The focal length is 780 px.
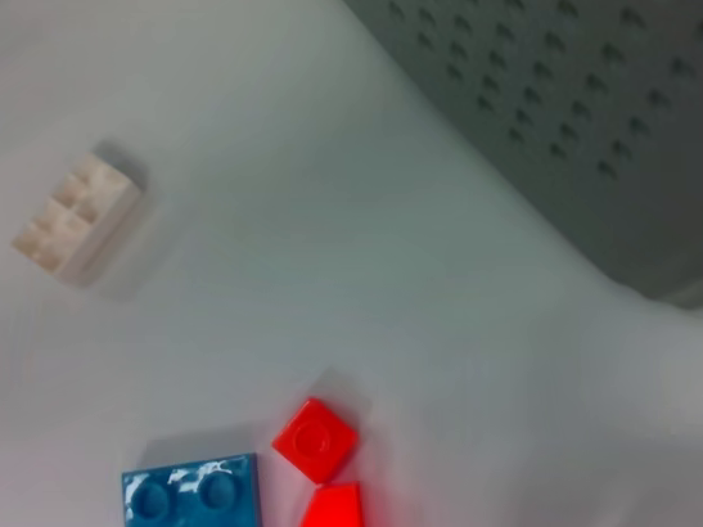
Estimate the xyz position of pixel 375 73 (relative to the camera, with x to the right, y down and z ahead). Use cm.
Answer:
(0.7, -5.3, 21.8)

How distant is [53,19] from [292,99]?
0.241ft

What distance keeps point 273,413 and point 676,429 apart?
100 mm

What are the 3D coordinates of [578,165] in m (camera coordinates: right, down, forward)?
(0.044, -0.019, 0.150)

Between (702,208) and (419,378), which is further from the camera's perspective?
(419,378)

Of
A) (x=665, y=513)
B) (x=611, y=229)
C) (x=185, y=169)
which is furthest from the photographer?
(x=185, y=169)

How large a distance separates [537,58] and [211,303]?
11.0cm

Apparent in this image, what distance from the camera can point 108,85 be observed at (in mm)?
222

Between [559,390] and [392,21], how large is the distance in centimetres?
9.9

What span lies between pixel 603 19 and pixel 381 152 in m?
0.106

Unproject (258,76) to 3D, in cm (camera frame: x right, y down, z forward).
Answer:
(-2.6, -5.3, 22.0)

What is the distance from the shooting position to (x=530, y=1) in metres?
0.124

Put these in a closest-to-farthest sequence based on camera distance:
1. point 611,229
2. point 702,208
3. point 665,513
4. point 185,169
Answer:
point 702,208, point 611,229, point 665,513, point 185,169

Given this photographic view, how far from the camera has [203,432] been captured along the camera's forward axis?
199 millimetres

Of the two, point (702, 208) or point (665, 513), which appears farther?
point (665, 513)

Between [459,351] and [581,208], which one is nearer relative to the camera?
[581,208]

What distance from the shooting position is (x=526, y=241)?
0.204 metres

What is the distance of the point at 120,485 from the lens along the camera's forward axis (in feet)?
0.646

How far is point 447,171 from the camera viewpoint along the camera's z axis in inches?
8.27

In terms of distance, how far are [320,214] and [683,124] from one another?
4.49 inches

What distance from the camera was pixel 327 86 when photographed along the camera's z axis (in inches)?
8.58

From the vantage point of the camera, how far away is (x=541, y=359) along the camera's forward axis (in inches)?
7.77

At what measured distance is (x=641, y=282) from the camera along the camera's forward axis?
172 millimetres
